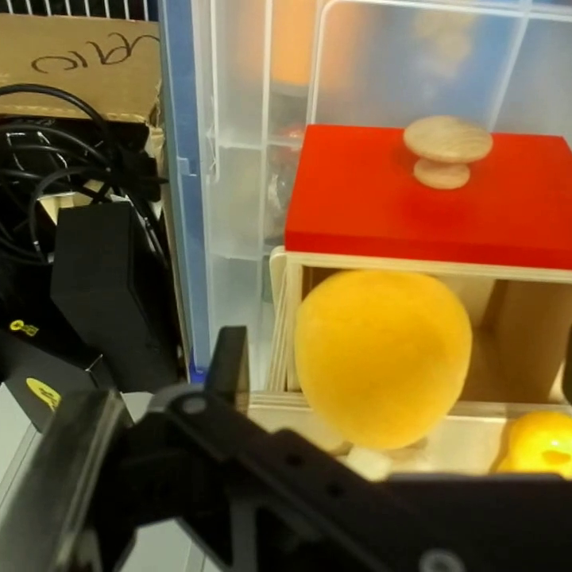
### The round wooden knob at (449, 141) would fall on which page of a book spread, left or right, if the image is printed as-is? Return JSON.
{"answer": "right"}

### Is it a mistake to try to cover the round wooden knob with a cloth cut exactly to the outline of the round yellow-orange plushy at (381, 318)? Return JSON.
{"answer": "no"}

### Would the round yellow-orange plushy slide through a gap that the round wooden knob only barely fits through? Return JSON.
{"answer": "no"}

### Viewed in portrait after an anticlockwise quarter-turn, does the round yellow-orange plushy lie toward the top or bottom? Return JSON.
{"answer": "top"}

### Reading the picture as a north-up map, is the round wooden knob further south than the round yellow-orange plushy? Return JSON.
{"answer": "no"}

